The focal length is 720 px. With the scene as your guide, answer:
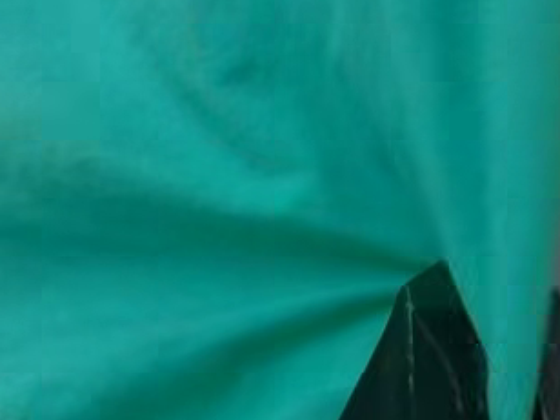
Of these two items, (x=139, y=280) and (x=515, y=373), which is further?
(x=139, y=280)

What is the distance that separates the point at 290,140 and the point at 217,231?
0.016 m

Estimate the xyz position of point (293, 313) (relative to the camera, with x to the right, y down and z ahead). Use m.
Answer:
(0.002, 0.014, 0.095)

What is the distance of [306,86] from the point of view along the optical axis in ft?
0.315

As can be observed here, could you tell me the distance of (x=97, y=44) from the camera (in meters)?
0.109

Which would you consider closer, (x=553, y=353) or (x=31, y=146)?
(x=553, y=353)

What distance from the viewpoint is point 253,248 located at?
97mm

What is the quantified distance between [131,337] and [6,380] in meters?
0.018

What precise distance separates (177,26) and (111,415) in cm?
5.3

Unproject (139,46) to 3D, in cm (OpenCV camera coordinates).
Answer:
(-2.0, -2.3, 10.6)

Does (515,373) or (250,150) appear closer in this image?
(515,373)

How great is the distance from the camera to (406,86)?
0.084m

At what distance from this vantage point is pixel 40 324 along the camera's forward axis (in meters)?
0.106

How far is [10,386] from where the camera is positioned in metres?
0.102

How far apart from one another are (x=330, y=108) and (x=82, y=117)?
0.036 m

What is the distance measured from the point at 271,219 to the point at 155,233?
0.017 meters

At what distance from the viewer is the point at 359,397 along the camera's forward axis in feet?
0.224

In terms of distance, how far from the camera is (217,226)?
9.8 centimetres

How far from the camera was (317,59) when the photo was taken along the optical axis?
9.5 cm

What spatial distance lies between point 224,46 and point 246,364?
0.043 metres

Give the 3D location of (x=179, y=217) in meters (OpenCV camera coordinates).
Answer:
(-0.013, 0.001, 0.100)
